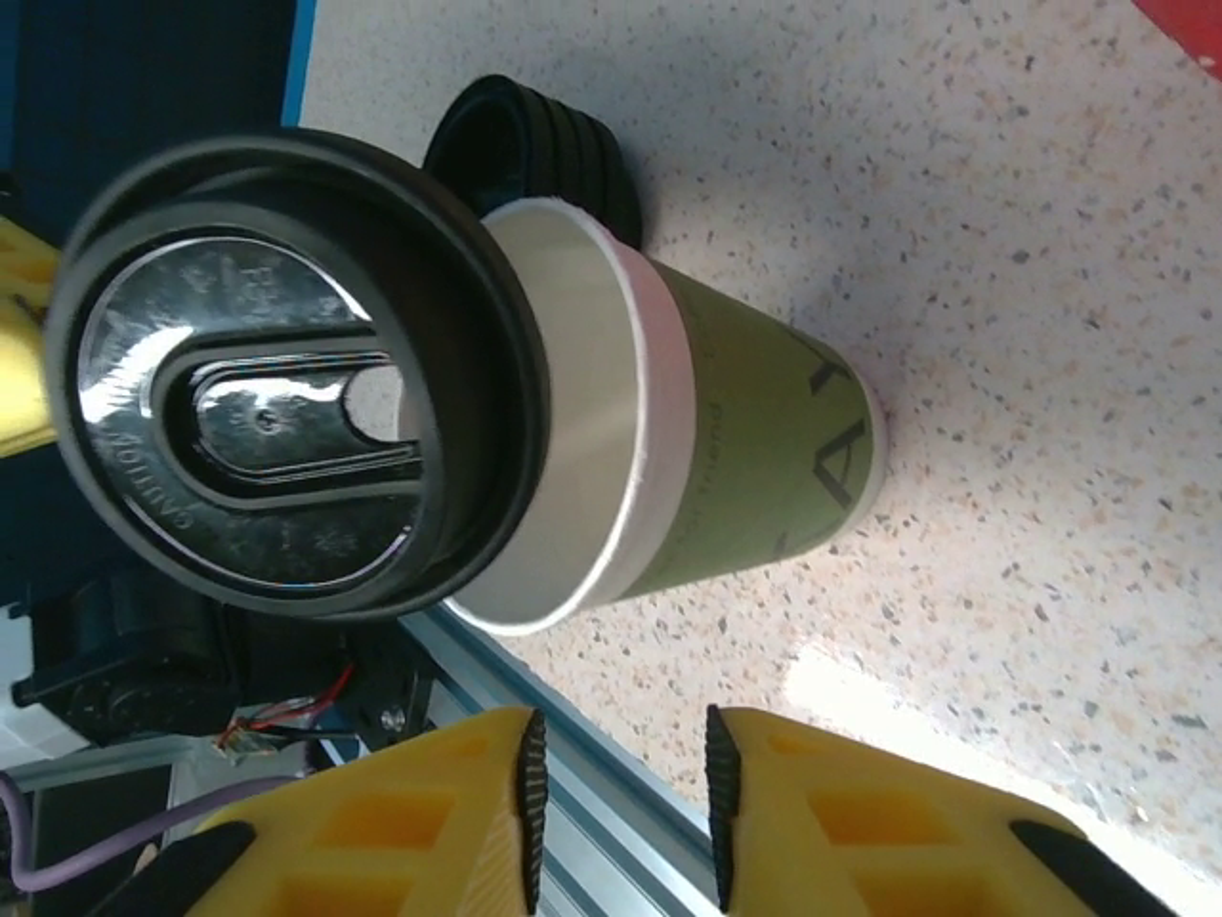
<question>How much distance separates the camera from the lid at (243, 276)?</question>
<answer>0.105 metres</answer>
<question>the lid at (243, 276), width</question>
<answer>0.075 metres</answer>
